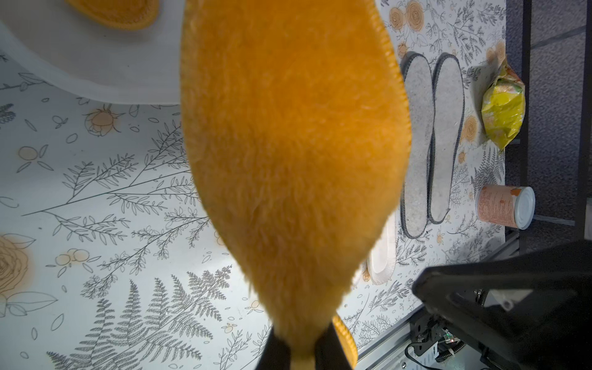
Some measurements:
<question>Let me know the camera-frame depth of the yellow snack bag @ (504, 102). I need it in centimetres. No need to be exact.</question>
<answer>About 35 cm from the camera.</answer>
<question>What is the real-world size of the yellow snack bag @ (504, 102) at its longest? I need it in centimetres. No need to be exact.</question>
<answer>Approximately 14 cm.</answer>
